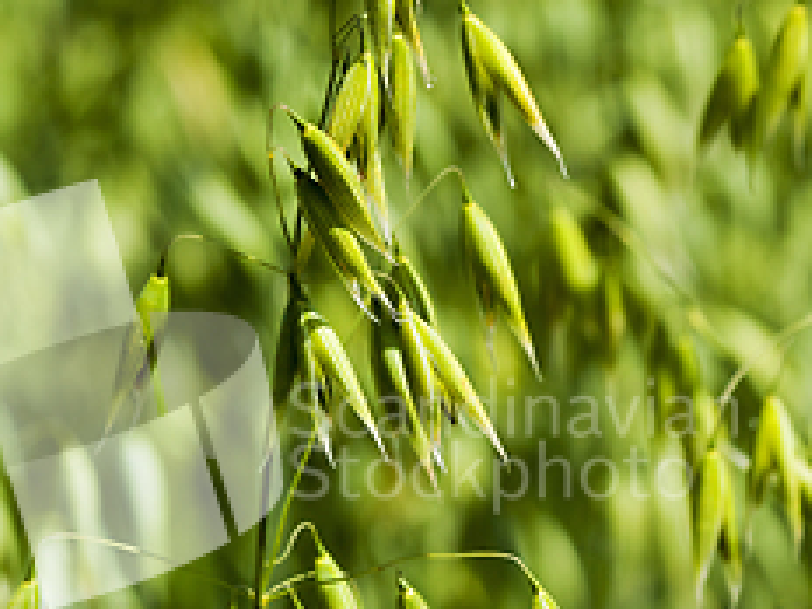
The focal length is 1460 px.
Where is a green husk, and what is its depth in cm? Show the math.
Location: (495, 274)
Edge pixels: (463, 194), (537, 372)
Size in the image = sqrt((537 - 463)^2 + (372 - 194)^2) = 193 px
Physical size: about 2.5 cm
Distance = focal length * physical size / size in the image = 1460 * 2.5 / 193 = 18.9 cm
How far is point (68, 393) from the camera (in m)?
0.232
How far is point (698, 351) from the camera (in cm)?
23.8
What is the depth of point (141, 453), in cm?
23.0
